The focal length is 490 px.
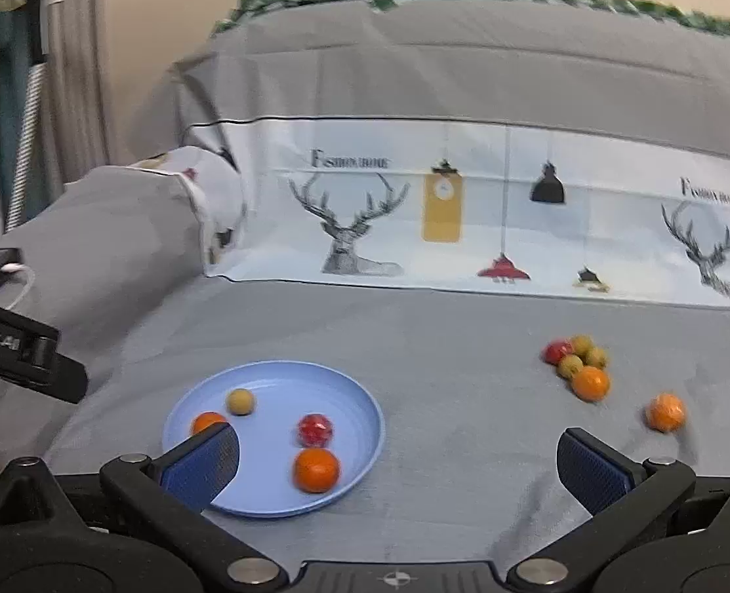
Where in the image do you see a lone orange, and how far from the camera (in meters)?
(665, 411), 0.410 meters

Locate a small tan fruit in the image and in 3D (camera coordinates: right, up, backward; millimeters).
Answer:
[241,401], at (-120, -100, -456)

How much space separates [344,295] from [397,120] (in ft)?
0.975

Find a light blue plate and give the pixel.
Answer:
[352, 400]

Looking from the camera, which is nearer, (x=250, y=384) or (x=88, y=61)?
(x=250, y=384)

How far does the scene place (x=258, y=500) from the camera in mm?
366

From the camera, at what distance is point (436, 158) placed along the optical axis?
752mm

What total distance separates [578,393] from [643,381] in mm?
93

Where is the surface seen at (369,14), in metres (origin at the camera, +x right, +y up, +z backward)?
(0.001, 0.471, -0.726)

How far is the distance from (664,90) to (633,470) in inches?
31.48

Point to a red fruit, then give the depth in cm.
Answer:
(314, 429), 41.3 cm

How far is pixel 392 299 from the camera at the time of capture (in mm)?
670

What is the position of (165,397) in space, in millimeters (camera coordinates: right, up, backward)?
(-210, -104, -479)

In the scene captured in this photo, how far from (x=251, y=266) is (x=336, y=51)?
1.253ft

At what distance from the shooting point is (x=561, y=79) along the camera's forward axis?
2.233ft

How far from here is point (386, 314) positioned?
63.6cm

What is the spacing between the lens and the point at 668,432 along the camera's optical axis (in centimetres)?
40.7

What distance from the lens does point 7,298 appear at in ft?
1.224

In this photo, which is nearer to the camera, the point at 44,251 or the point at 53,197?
the point at 44,251

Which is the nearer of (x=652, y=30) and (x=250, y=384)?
(x=250, y=384)

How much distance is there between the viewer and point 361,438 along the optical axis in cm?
42.3
